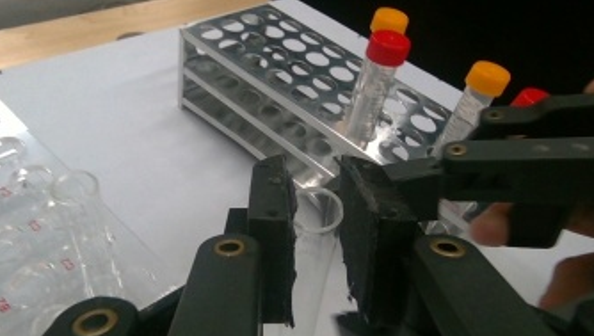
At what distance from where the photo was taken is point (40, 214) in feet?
0.509

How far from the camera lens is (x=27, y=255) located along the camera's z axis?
14.1cm

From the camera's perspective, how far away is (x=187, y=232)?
0.249 m

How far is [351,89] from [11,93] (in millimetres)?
269

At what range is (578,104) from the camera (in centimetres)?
12.2

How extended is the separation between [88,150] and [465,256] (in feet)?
0.911

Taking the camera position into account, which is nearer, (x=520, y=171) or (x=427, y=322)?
(x=427, y=322)

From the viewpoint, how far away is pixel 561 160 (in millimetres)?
121

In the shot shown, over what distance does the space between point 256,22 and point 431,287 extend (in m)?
0.299

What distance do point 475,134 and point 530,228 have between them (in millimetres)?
45

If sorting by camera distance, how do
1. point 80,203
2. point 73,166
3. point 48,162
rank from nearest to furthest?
1. point 80,203
2. point 48,162
3. point 73,166

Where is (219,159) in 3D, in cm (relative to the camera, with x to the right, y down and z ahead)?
(-6.2, -0.7, 30.3)

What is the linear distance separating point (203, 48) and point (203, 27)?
0.027 meters

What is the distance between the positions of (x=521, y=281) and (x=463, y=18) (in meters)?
0.833

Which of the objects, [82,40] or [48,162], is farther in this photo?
[82,40]

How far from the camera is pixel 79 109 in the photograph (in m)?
0.305

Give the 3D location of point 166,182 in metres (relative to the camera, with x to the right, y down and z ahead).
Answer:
(-0.095, 0.010, 0.273)

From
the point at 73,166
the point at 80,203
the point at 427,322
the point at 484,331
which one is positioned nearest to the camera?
the point at 484,331

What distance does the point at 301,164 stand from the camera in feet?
0.914

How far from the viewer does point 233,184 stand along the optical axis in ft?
0.947

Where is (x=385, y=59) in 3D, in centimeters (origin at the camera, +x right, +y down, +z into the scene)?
(4.5, -5.6, 20.4)

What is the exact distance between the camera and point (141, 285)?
0.473ft

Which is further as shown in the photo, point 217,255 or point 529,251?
point 529,251
